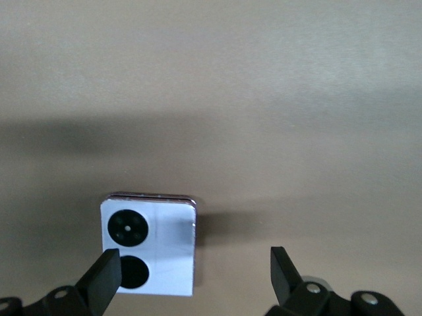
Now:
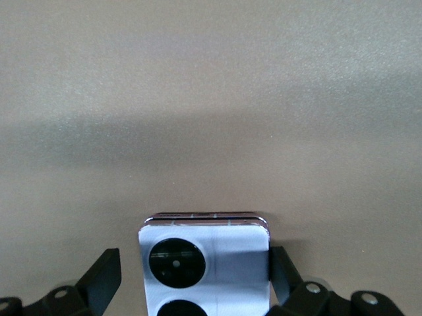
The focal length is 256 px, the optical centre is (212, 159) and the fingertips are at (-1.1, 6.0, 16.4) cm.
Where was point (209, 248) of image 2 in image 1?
[152, 218]
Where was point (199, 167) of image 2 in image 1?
[152, 158]
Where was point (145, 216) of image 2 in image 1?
[106, 193]
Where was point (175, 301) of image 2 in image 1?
[125, 257]
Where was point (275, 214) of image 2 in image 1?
[202, 197]
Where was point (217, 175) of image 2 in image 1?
[165, 165]
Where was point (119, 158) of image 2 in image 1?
[90, 149]
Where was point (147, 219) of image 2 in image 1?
[108, 195]
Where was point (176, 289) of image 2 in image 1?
[126, 247]
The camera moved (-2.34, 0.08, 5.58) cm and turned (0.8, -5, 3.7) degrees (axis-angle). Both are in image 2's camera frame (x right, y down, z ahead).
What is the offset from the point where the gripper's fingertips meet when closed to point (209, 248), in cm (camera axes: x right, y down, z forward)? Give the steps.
Same point in image 1: (152, 218)
Lens distortion: small
Corrected for the turn = (152, 218) rotated by (-0.8, 5, -3.7) degrees = (179, 224)
Parallax in x = 179 - 209 = -30 px
Pixels from centre = 179 - 212 = -33 px
Depth = (focal length * move right - pixels from centre * move ahead) / parallax = (256 * (-2.34) - (-33) * 5.58) / (-30) = (-599.04 - (-184.14)) / (-30) = -414.9 / (-30) = 13.8 cm
Right of the camera = (x - centre x) * depth / focal length = (209 - 212) * 13.8 / 256 = -0.2 cm
Down from the camera = (y - centre y) * depth / focal length = (248 - 159) * 13.8 / 256 = 4.8 cm
From the fingertips = (right, down, depth) - fingertips = (-0.2, 4.8, 13.8) - (-1.1, 6.0, 16.4) = (0.9, -1.2, -2.6) cm
Would the fingertips close on that exact spot? maybe
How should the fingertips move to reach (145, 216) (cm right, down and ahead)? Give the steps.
Same point in image 1: (106, 193)
Lens distortion: small, but the point shifts too little to triangulate reliably
Estimated depth: about 15.6 cm
Right of the camera = (x - centre x) * depth / focal length = (145 - 212) * 15.6 / 256 = -4.1 cm
Down from the camera = (y - centre y) * depth / focal length = (216 - 159) * 15.6 / 256 = 3.5 cm
From the fingertips = (right, down, depth) - fingertips = (-4.1, 3.5, 15.6) - (-1.1, 6.0, 16.4) = (-3.0, -2.5, -0.8) cm
Would the fingertips close on that exact spot? no
